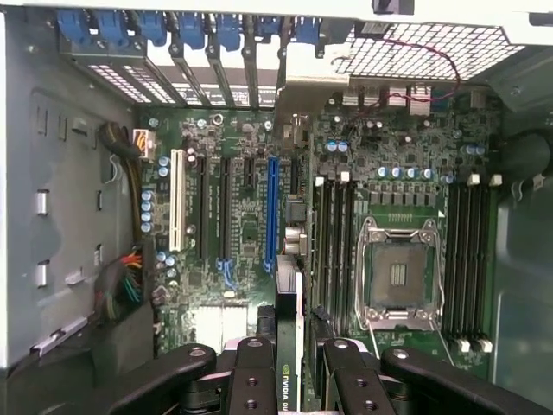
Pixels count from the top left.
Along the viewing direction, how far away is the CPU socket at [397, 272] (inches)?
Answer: 12.1
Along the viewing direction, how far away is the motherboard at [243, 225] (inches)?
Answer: 11.9
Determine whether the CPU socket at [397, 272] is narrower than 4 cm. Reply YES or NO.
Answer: NO.
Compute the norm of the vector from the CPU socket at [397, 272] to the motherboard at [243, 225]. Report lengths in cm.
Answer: 14.5
